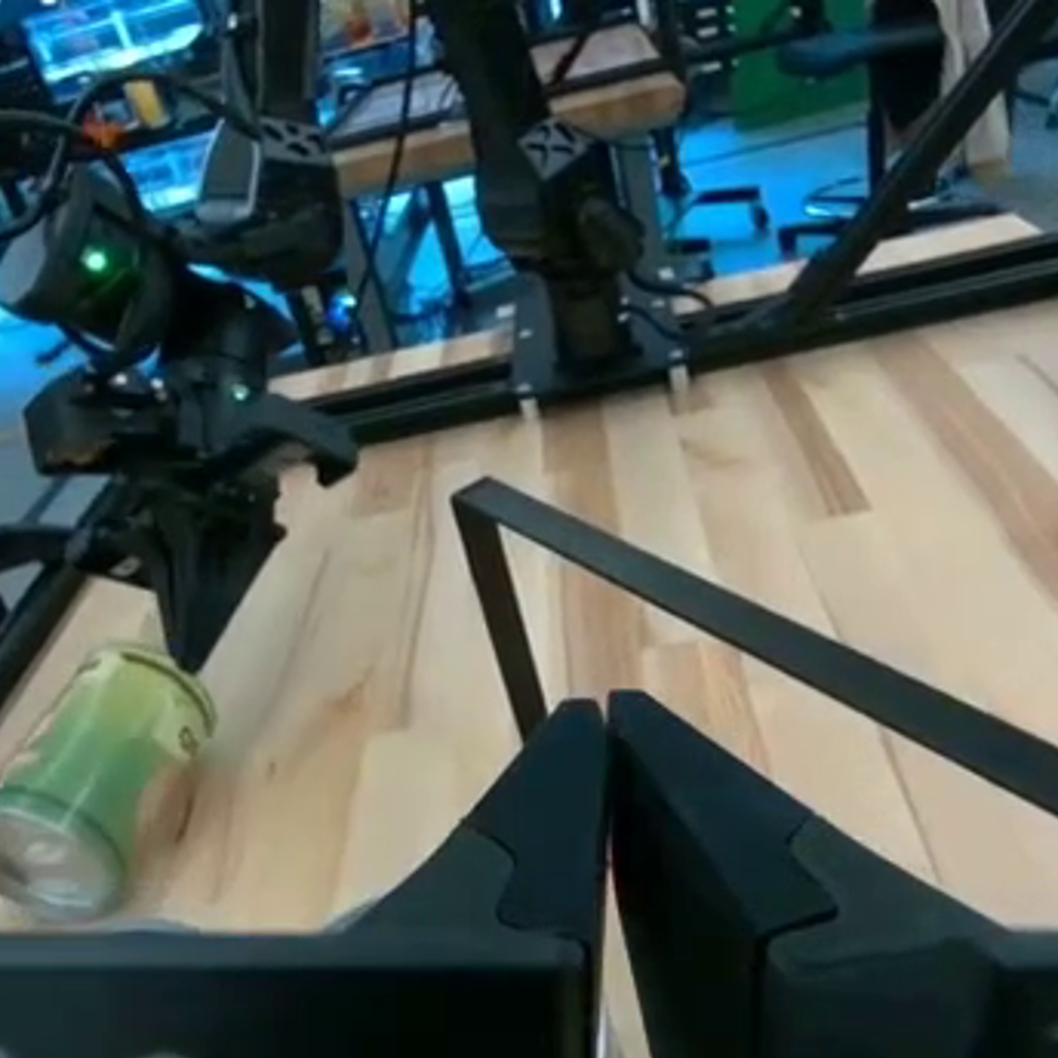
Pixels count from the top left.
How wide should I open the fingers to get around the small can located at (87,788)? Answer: 6.2 centimetres.
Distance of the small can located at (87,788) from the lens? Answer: 38.9 centimetres.
